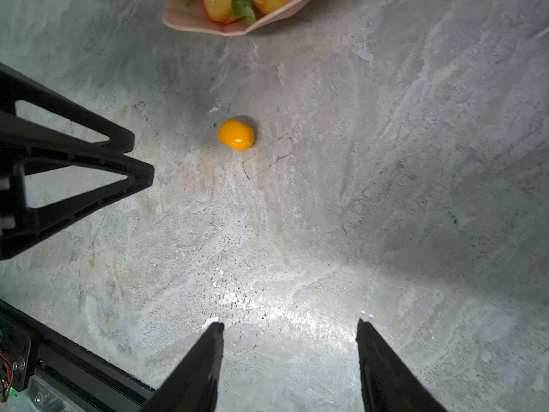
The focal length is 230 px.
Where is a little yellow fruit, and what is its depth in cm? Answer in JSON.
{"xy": [234, 133], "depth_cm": 21.4}
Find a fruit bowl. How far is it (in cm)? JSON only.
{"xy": [182, 18], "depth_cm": 19.3}
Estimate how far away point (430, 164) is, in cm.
18.1
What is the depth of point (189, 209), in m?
0.249
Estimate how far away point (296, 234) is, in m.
0.210
